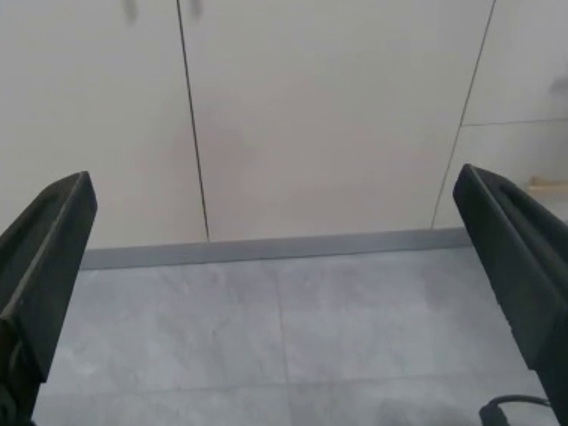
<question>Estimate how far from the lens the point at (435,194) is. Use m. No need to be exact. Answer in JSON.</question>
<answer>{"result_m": 0.88}</answer>
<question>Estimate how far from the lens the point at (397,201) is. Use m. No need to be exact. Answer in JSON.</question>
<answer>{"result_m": 0.88}</answer>
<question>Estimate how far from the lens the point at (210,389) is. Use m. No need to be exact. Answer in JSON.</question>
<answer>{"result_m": 0.80}</answer>
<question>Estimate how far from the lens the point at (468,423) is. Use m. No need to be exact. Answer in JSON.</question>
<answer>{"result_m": 0.78}</answer>
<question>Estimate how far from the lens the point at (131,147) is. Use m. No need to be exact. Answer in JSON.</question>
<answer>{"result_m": 0.73}</answer>
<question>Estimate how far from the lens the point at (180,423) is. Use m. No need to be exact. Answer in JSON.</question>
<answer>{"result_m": 0.75}</answer>
